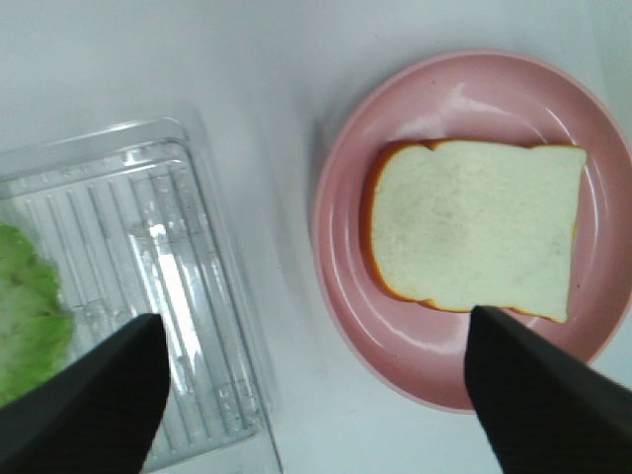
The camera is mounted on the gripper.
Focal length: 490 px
Query: What is the depth value of pixel (565, 459)? Tell me briefly.
Result: Pixel (565, 459) is at a depth of 7.9 centimeters.
Query: How far from pixel (47, 97) is pixel (471, 23)? Answer in a sentence.
Result: Pixel (47, 97) lies at a distance from pixel (471, 23) of about 24.9 centimeters.
Query: Pixel (113, 22) is how far from the camera? Answer in a sentence.
Result: The estimated depth of pixel (113, 22) from the camera is 26.4 centimeters.
Query: Guess how far pixel (114, 227) is from the lens. Tell me briefly.
Result: The range from the camera to pixel (114, 227) is 27.3 centimeters.
Query: Pixel (471, 23) is it farther from camera than pixel (47, 97)?
Result: yes
Query: How far off is pixel (562, 324) from whoever took this picture? Tell me briefly.
Result: The scene depth at pixel (562, 324) is 31.8 centimeters.
Query: Measure how far pixel (565, 459) and pixel (274, 162) are from each other. Tell me briefly.
Result: The distance of pixel (565, 459) from pixel (274, 162) is about 22.8 centimeters.
